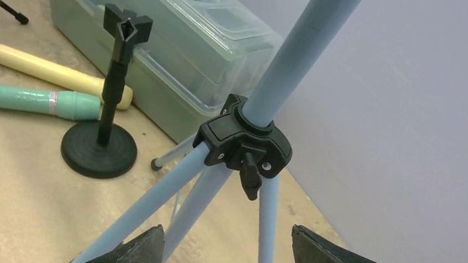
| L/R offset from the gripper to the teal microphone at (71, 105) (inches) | 9 to the left |
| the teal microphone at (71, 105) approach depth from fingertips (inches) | 12 |
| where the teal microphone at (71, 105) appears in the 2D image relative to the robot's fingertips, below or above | above |
